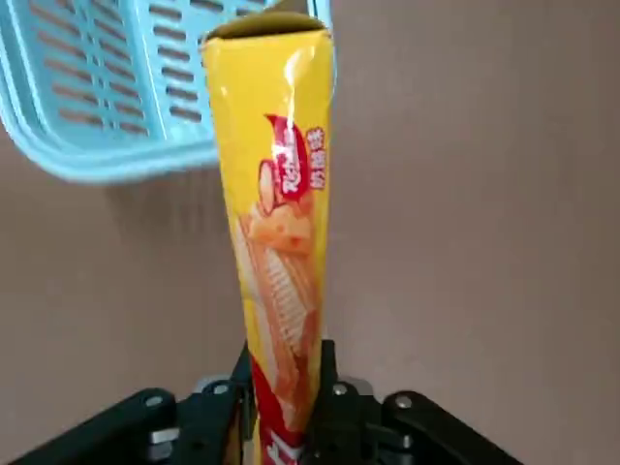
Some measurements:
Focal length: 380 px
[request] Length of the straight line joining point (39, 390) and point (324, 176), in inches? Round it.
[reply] ~22 inches
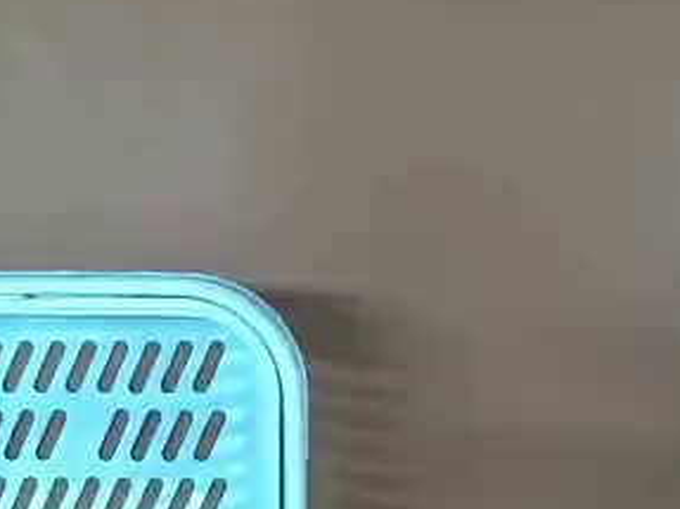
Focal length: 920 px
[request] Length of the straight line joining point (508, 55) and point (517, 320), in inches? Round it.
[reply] ~7 inches
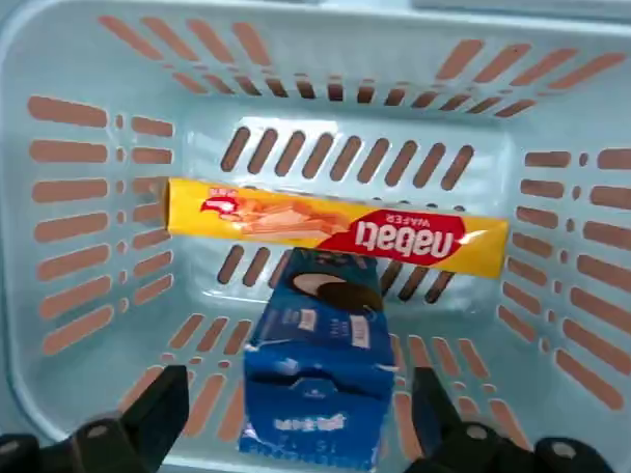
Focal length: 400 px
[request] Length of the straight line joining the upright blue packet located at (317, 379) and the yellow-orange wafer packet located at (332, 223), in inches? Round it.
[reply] ~4 inches
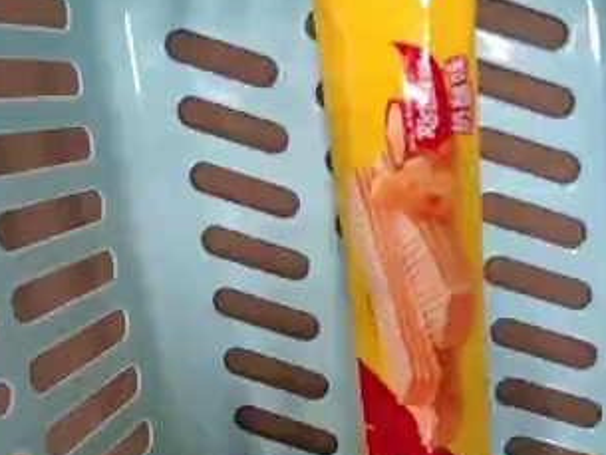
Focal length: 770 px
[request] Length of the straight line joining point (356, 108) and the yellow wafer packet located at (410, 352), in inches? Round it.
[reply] ~2 inches
